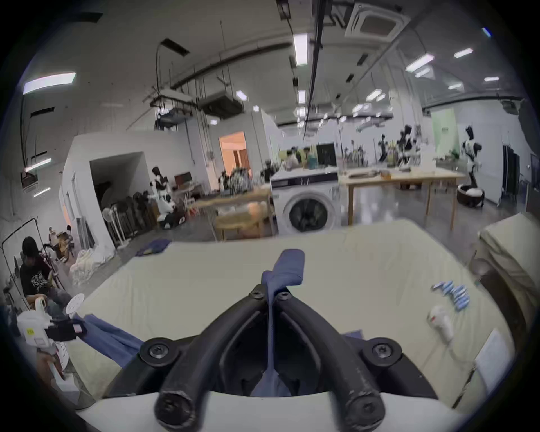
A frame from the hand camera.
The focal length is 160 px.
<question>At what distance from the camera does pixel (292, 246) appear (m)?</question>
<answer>0.8 meters</answer>
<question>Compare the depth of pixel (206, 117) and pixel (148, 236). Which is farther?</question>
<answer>pixel (206, 117)</answer>
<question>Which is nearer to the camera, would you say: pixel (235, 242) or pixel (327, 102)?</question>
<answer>pixel (235, 242)</answer>
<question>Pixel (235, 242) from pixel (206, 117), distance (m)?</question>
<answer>6.7 meters</answer>
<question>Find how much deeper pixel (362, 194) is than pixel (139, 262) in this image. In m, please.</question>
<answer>2.6 meters</answer>
